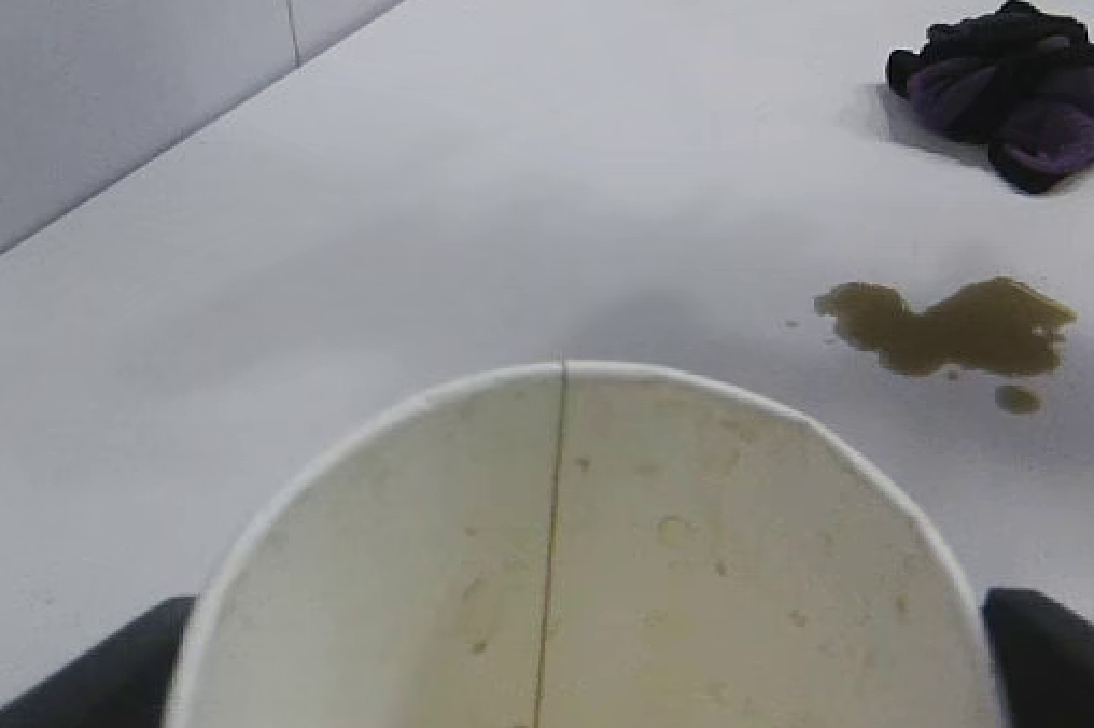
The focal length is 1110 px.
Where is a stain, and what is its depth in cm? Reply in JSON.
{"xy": [998, 328], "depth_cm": 29.6}
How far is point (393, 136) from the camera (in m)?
0.361
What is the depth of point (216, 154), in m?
0.357
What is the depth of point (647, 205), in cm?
33.2
